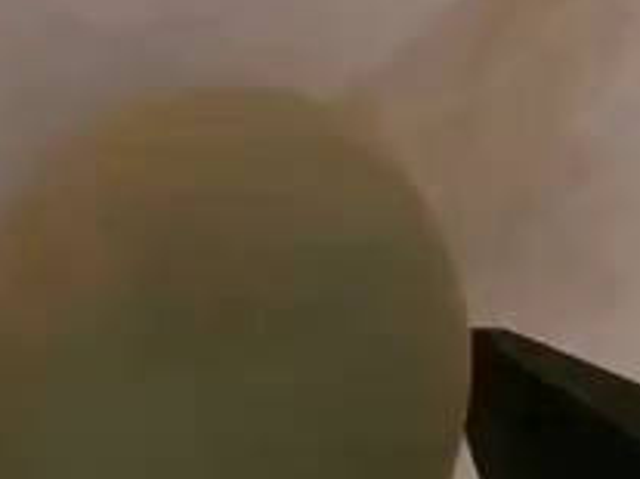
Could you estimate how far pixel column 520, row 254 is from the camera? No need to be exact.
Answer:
Roughly 12 cm from the viewpoint.
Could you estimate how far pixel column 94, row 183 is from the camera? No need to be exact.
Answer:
Roughly 9 cm from the viewpoint.
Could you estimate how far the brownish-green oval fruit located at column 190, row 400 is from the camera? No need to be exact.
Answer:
Roughly 9 cm from the viewpoint.
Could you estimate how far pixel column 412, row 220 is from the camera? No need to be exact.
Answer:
Roughly 10 cm from the viewpoint.
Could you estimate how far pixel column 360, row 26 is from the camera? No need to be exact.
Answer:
Roughly 11 cm from the viewpoint.
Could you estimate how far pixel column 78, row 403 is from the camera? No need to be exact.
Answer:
Roughly 9 cm from the viewpoint.
